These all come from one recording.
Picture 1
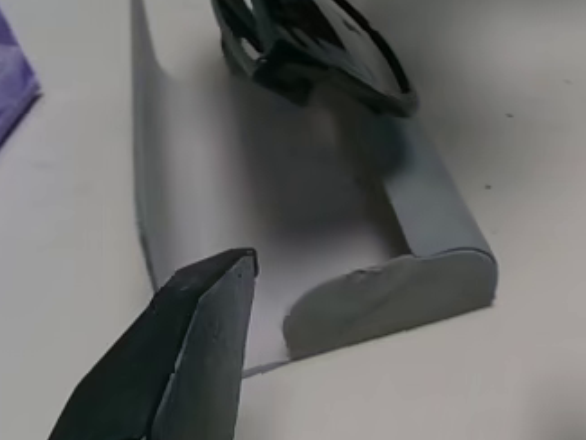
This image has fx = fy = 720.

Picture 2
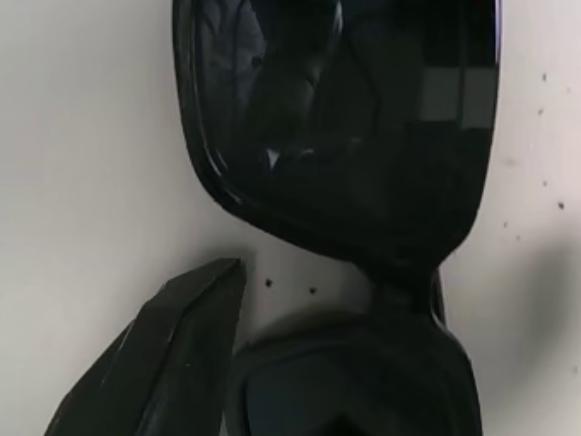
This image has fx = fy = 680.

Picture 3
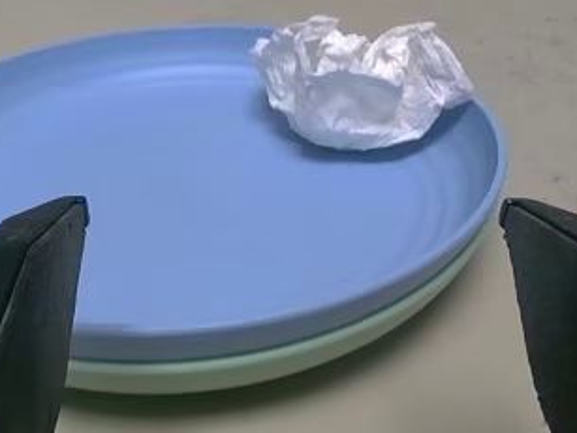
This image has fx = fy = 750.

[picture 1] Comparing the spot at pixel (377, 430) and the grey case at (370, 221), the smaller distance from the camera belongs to the spot at pixel (377, 430).
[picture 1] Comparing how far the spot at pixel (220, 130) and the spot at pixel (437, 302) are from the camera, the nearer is the spot at pixel (437, 302).
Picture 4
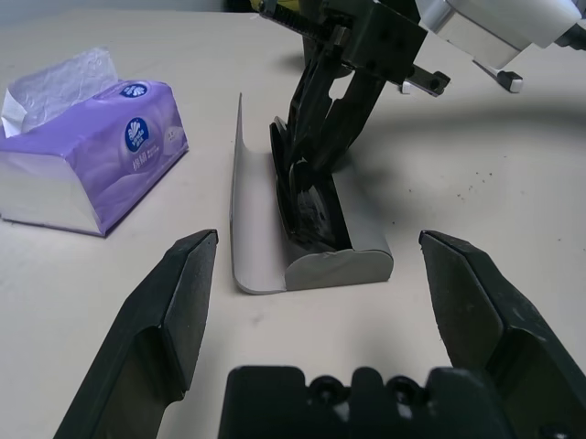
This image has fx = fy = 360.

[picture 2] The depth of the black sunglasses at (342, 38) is 10.9 centimetres.
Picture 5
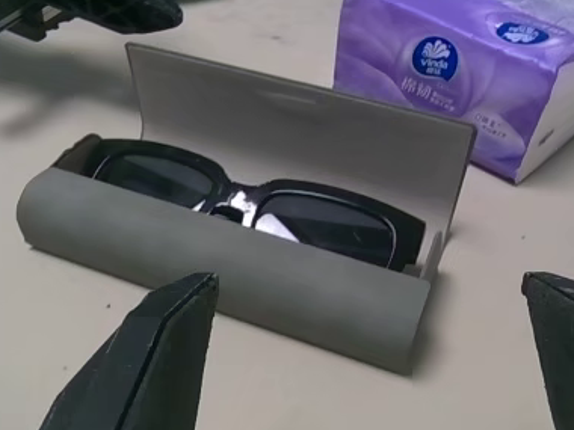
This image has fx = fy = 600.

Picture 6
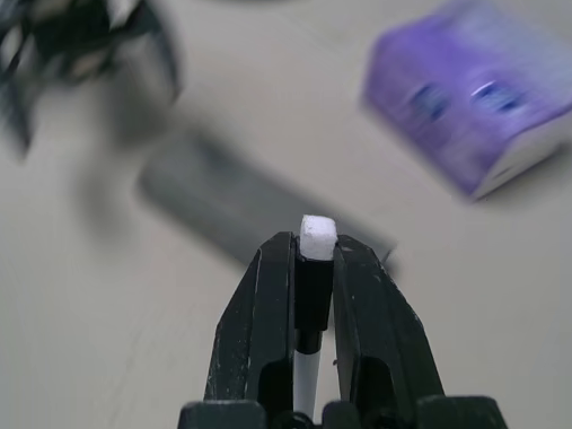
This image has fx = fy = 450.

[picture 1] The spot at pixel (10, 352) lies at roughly 21.1 centimetres from the camera.
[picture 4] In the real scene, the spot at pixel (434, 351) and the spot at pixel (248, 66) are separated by 45.6 centimetres, point to point.
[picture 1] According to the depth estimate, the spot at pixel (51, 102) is 31.0 centimetres from the camera.
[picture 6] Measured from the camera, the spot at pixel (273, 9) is 44.3 centimetres away.
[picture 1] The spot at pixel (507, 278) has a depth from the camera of 19.2 centimetres.
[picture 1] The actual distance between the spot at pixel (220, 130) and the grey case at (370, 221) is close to 8.0 centimetres.
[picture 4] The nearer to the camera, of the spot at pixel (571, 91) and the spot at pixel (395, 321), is the spot at pixel (395, 321).
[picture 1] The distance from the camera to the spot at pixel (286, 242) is 22.1 centimetres.
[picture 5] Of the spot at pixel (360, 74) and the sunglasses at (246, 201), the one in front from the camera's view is the sunglasses at (246, 201).
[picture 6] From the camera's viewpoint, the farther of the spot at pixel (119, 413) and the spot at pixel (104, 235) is the spot at pixel (104, 235).
